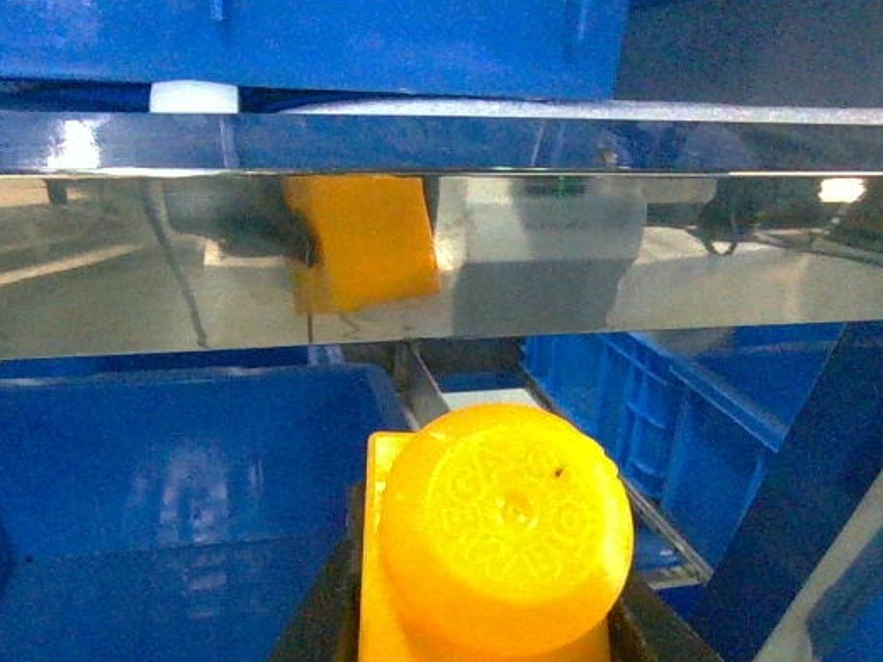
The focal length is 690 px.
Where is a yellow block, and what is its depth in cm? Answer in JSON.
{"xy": [500, 538], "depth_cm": 7.1}
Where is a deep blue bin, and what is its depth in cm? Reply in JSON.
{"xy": [85, 555], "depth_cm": 60.7}
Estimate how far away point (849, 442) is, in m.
0.22
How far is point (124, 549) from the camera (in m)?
0.61
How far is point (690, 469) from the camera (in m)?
0.63
